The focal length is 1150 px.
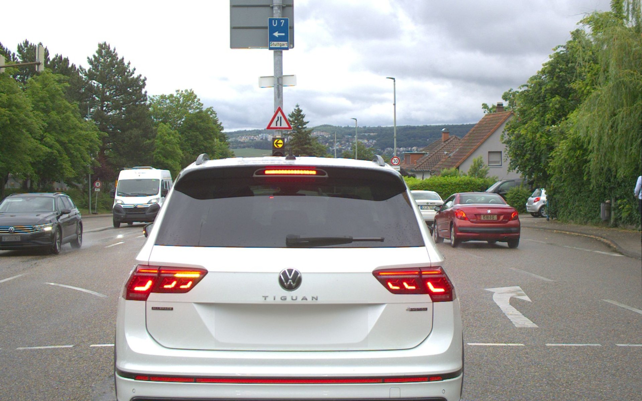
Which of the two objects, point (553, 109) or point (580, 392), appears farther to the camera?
point (553, 109)

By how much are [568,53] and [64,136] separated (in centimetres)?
4240

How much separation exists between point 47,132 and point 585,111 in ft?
160

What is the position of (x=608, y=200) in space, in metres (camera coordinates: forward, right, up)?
(41.95, 10.58, -0.16)

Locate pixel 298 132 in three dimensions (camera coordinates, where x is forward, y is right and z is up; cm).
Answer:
(3548, -64, 197)

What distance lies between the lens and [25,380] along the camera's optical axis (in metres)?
8.93

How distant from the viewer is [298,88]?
35419 mm

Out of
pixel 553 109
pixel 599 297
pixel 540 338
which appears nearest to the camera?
pixel 540 338

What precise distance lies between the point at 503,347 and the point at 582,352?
727 millimetres

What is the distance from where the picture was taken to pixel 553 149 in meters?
47.4

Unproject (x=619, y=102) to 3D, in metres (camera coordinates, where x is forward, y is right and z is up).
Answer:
(33.13, 8.68, 2.71)

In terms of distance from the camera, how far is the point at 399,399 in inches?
209

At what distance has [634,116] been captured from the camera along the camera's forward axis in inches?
1279

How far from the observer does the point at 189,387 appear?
209 inches

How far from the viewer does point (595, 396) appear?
847cm

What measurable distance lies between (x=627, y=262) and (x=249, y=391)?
777 inches

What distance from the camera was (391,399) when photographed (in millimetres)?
5368

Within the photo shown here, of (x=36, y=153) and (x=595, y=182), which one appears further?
(x=36, y=153)

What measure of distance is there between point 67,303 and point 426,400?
10.4m

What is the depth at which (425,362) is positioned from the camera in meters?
5.38

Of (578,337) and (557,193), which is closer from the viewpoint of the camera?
(578,337)

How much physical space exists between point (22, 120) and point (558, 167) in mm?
32591

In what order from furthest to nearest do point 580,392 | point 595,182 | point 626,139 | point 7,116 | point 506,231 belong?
point 7,116 → point 595,182 → point 626,139 → point 506,231 → point 580,392
